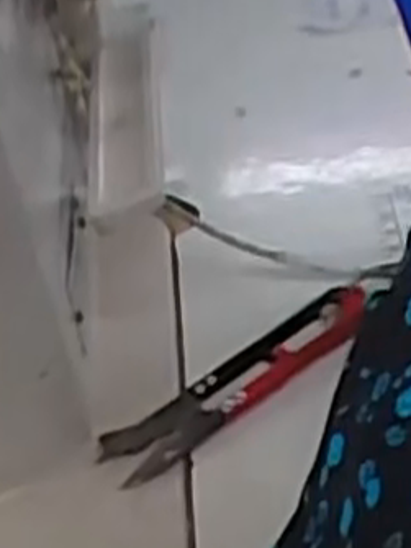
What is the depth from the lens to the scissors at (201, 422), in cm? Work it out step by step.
Opposite edges: (101, 461), (366, 291)
True size across the view ≈ 10.4 cm
Apparent size = √((366 - 101)² + (461 - 291)²) = 315 px
Focal length ≈ 1240 px
Depth = focal length × true size / apparent size = 1240 × 10.4 / 315 = 40.9 cm
